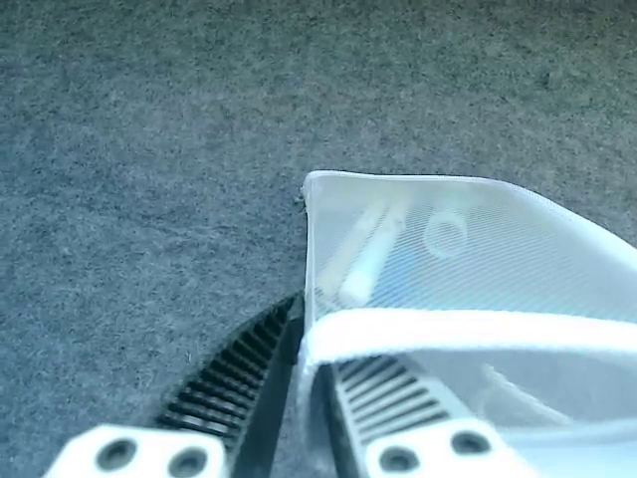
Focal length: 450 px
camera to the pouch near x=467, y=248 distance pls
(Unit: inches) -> The depth is 10.4 inches.
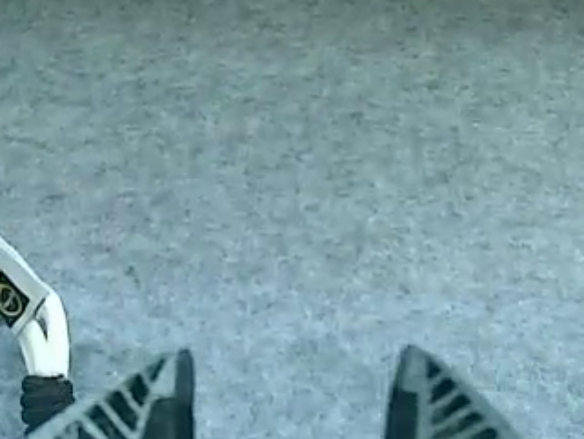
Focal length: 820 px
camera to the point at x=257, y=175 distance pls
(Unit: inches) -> The depth is 13.7 inches.
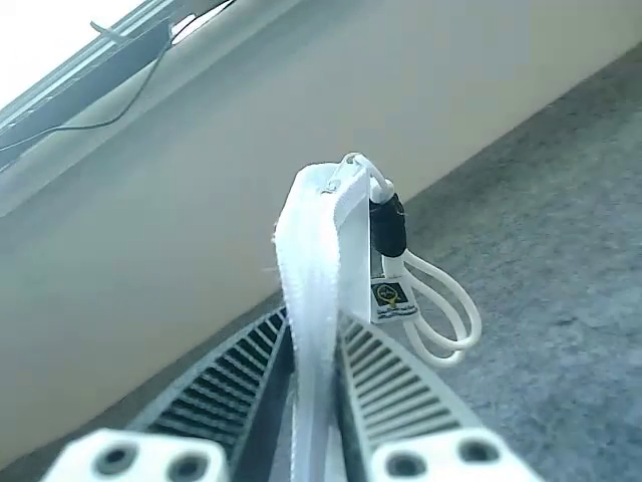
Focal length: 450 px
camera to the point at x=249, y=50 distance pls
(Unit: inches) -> The depth is 17.3 inches.
